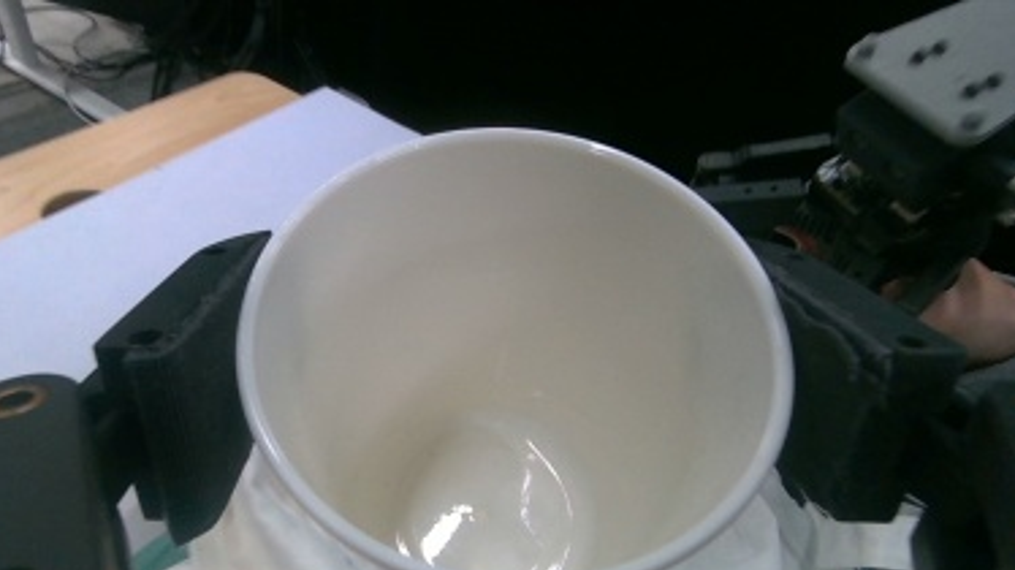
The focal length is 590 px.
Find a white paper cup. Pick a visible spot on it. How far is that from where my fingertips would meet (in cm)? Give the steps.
Where the fingertips would meet: at (482, 300), depth ≈ 10.8 cm
White paper cup: at (519, 367), depth ≈ 15.0 cm
Ahead = object depth - fingertip depth = 15.0 - 10.8 = 4.2 cm
Right of the fingertips ≈ 1.1 cm
Down from the fingertips ≈ 1.5 cm
Straight-line distance = √(ahead² + right² + down²) = √(4.2² + 1.1² + 1.5²) = 4.6 cm
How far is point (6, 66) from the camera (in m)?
1.59
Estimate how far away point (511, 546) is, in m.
0.15
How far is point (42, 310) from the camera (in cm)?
32.4
